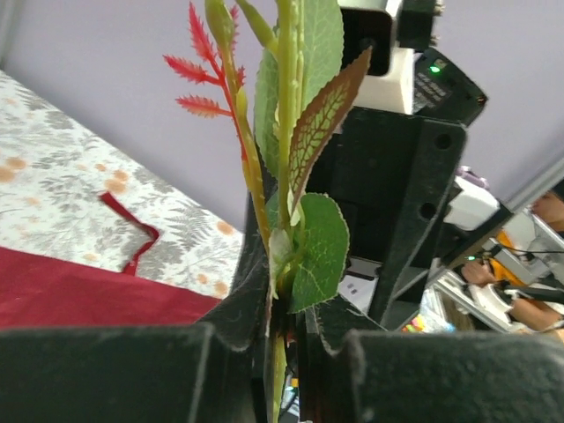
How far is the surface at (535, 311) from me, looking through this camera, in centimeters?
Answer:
about 129.3 cm
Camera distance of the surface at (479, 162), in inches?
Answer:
about 29.0 in
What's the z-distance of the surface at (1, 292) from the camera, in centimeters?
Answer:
about 48.2 cm
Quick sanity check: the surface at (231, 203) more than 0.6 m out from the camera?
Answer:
yes
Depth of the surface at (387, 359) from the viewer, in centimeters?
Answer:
about 3.1 cm
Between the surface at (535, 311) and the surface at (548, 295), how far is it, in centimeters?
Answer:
about 7.3 cm
